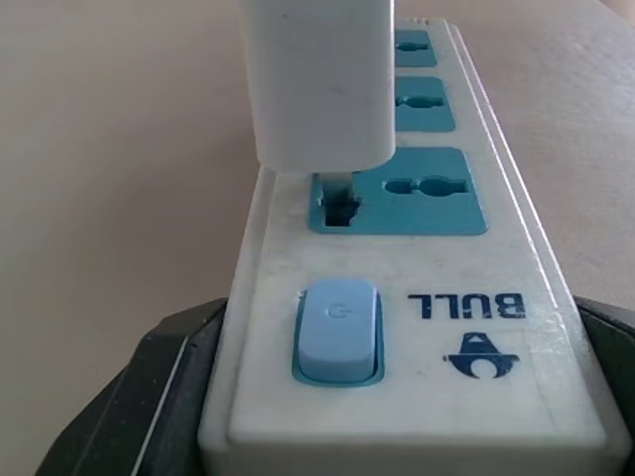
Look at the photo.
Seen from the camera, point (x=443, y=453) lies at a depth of 7.0 cm.
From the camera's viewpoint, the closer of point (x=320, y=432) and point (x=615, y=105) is point (x=320, y=432).
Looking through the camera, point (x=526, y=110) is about 21.3 cm away.
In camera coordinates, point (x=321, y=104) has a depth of 8.6 cm.
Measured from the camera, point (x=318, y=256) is 9.9 cm away.
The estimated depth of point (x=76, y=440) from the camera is 6.4 cm.
